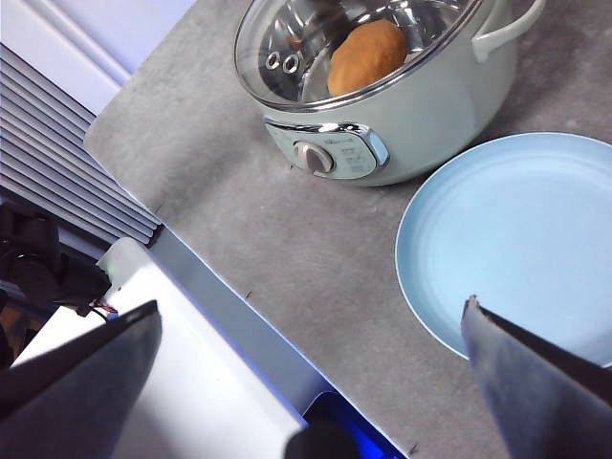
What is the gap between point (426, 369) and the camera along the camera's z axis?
342 millimetres

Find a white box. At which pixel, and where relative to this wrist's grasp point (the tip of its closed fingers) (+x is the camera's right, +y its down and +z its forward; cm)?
(192, 383), offset (-12.1, 13.1, 30.0)

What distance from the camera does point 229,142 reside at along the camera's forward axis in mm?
587

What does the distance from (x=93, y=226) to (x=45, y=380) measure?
164.2cm

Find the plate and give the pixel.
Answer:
(516, 240)

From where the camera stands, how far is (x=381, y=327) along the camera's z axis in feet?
1.230

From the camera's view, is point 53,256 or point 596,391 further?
point 53,256

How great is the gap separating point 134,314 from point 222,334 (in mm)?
352

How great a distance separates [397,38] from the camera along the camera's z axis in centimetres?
39.6

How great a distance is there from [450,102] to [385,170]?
7.8 cm

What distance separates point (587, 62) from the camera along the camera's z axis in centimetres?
39.7

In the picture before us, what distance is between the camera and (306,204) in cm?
47.6

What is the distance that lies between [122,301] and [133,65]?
1.104 meters

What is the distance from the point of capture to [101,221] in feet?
5.139

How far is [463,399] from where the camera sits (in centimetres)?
32.2

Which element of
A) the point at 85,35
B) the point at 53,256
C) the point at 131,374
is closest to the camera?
the point at 131,374

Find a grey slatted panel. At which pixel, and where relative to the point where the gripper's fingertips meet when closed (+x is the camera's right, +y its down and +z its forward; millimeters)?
(57, 154), offset (-821, -263, 1258)

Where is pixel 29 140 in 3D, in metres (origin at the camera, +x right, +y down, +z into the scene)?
(-0.872, -0.270, 1.326)

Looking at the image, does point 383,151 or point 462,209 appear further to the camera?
point 462,209

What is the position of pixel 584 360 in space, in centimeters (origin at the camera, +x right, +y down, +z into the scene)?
(6.0, 3.0, 9.6)
